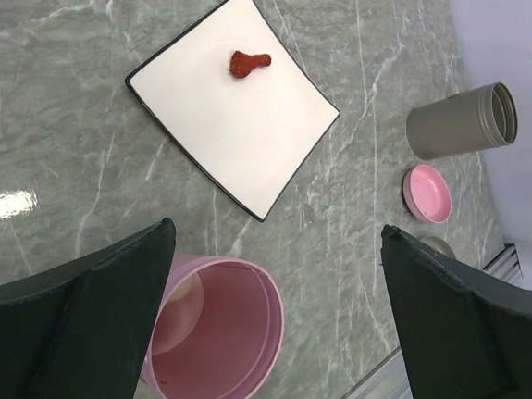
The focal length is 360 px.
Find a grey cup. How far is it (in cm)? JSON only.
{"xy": [474, 120], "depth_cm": 58.5}
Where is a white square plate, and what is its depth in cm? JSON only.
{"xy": [250, 130], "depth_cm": 45.3}
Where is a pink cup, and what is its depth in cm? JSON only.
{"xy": [216, 343], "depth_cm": 33.6}
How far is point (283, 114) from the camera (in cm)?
48.5
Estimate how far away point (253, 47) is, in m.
0.47
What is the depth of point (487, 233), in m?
0.84
